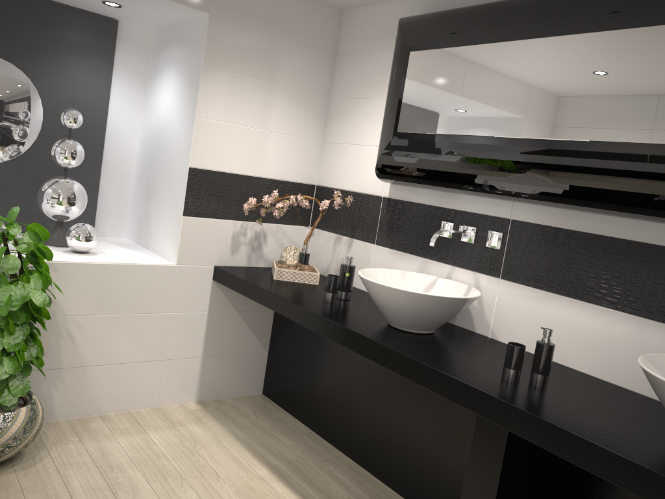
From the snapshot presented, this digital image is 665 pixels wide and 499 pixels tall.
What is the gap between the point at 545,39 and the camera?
2250 mm

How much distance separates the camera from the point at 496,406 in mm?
1858

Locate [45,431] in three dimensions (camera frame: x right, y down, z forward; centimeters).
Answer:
(-143, 100, 288)

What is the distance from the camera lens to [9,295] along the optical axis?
242 centimetres

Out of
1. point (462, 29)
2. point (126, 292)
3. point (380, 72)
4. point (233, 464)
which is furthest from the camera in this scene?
point (380, 72)

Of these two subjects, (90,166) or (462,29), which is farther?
(90,166)

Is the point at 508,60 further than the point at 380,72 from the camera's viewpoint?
No

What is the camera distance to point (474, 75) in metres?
2.51

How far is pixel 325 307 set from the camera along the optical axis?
2.77 metres

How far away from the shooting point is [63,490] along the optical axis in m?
2.42

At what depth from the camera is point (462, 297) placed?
7.81ft

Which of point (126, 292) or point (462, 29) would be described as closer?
point (462, 29)

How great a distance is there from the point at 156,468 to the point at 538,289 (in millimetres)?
1930

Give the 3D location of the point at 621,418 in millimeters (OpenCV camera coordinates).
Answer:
(929, 602, 1848)

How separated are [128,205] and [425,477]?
255 centimetres

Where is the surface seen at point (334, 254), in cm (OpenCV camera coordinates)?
(1, 15, 359)

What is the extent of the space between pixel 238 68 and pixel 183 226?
96cm

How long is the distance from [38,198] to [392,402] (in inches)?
88.1

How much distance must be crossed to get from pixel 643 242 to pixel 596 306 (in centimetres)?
31

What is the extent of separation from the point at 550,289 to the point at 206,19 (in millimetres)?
2259

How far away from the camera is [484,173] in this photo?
2483mm

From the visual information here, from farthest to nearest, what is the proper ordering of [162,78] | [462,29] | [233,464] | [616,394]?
[162,78], [233,464], [462,29], [616,394]

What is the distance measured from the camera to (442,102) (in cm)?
264
